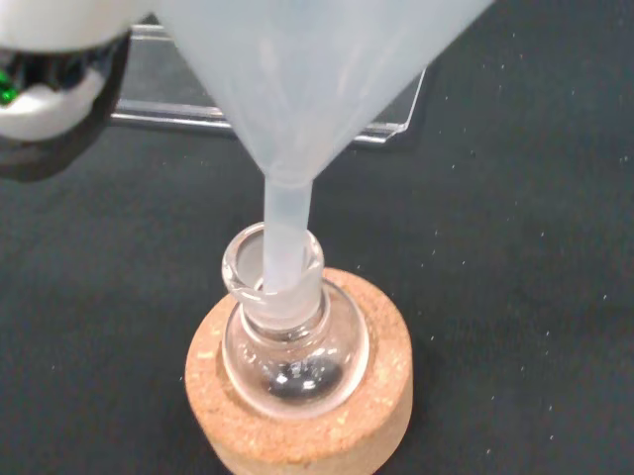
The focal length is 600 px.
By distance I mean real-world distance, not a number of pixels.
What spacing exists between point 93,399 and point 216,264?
7.7cm

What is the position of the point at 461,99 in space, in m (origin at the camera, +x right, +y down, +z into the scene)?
(0.081, -0.080, 0.347)

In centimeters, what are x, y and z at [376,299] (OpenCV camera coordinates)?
(2.1, 2.3, 22.2)

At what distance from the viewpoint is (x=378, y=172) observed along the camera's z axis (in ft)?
1.025

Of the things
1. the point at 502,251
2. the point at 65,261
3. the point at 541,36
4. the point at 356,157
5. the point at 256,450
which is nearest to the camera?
the point at 256,450

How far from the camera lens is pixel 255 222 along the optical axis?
297mm

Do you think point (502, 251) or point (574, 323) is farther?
point (502, 251)

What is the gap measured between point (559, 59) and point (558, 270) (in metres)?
0.166

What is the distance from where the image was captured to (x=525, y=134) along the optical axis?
0.321 metres

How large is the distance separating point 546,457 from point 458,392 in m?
0.036

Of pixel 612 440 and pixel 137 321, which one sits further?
pixel 137 321

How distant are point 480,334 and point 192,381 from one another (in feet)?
0.370

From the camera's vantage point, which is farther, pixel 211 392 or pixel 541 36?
pixel 541 36

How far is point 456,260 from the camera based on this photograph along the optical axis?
0.267m

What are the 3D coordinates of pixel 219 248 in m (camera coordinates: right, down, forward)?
(-0.048, 0.005, 0.288)

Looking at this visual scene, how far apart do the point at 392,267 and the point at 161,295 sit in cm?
10.4

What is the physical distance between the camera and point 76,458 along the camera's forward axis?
223mm

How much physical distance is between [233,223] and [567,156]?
0.557 feet

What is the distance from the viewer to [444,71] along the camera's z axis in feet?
1.208

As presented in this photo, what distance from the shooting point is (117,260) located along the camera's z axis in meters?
0.290

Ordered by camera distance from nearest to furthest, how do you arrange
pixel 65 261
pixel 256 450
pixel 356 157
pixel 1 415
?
pixel 256 450 → pixel 1 415 → pixel 65 261 → pixel 356 157

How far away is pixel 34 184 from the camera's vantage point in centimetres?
33.6

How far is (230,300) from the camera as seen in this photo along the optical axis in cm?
22.6
